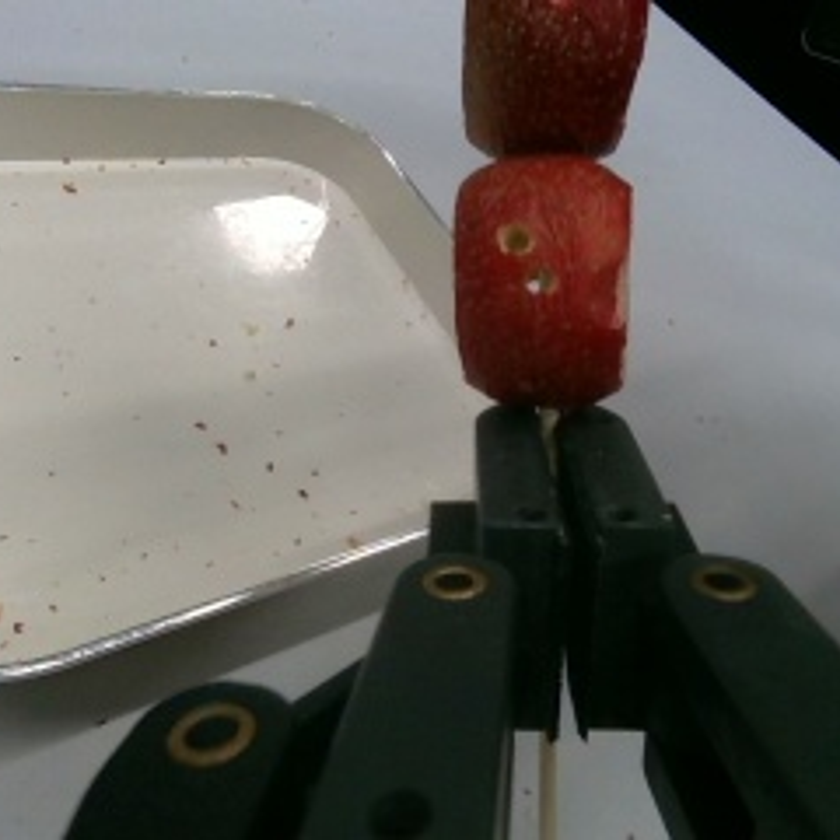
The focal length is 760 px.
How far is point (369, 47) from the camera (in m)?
0.32
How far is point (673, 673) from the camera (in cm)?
6.7
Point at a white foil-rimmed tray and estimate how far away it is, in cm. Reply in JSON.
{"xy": [113, 404], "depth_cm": 15.9}
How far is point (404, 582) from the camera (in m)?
0.07
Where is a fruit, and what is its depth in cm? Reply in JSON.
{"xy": [540, 201], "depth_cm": 8.6}
